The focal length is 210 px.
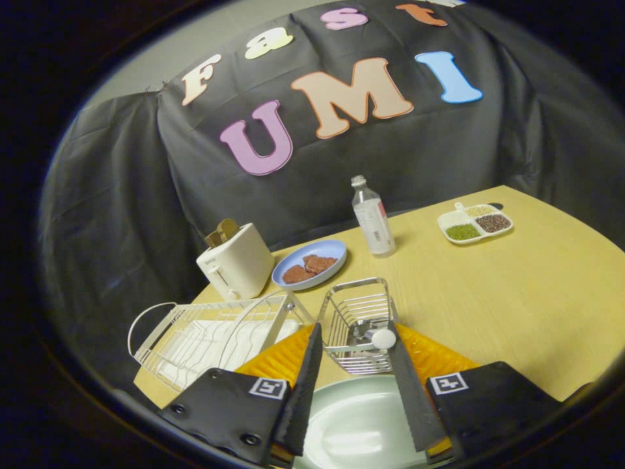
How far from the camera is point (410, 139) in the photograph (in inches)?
22.89

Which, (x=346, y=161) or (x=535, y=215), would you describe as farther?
(x=346, y=161)

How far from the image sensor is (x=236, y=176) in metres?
0.807

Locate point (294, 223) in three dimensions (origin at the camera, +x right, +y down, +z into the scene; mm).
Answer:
(-71, -51, 834)

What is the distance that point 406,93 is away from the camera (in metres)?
0.506

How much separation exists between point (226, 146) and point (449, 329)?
943 mm

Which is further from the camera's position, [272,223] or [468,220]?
[272,223]

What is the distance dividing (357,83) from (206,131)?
2.121 ft

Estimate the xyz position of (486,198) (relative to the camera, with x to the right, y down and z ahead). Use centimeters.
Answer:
(49.0, -13.0, 45.7)

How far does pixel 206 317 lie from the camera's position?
1.617 ft

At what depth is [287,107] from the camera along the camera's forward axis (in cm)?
63.3

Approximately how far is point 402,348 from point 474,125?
799mm

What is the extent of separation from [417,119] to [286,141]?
456mm

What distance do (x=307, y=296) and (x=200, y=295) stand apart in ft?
1.725

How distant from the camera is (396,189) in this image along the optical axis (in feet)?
2.208

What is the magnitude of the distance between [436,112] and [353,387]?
824 millimetres

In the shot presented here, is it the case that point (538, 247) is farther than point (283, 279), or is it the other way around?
point (283, 279)

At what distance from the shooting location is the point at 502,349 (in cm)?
12.7

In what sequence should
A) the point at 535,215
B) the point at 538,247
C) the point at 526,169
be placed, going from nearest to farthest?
the point at 538,247, the point at 535,215, the point at 526,169

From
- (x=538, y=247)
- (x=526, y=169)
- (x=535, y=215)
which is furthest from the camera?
(x=526, y=169)

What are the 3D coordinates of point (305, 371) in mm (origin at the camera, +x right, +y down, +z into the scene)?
(-8, 76, 85)

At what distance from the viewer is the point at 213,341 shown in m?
0.373

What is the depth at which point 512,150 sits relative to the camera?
0.457 m
